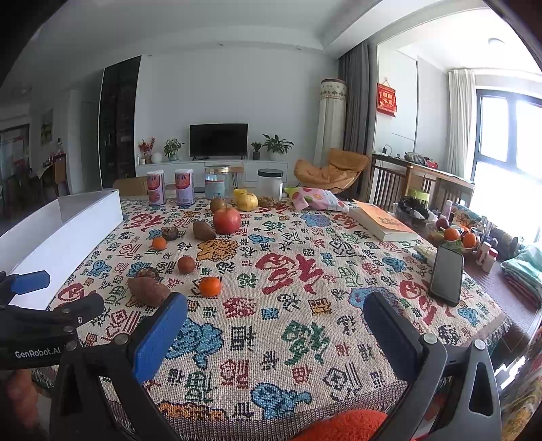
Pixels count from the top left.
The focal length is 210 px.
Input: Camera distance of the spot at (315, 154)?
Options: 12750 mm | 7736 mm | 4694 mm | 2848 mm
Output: 2848 mm
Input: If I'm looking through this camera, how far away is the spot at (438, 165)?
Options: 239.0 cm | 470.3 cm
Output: 239.0 cm
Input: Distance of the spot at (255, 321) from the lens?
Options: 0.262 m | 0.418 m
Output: 0.262 m
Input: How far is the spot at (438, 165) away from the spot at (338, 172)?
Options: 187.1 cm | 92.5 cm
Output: 187.1 cm
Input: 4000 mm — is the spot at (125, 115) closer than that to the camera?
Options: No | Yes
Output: Yes
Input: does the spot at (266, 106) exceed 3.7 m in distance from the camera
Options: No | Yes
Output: No
